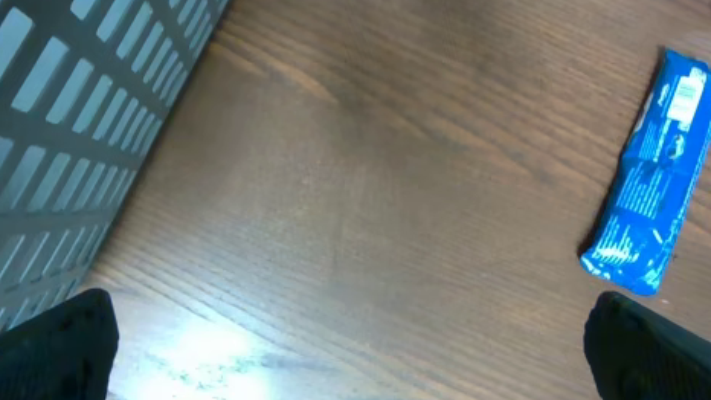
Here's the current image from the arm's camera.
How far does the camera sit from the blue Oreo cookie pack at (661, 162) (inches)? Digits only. 14.6
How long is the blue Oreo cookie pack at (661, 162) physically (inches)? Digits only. 7.3
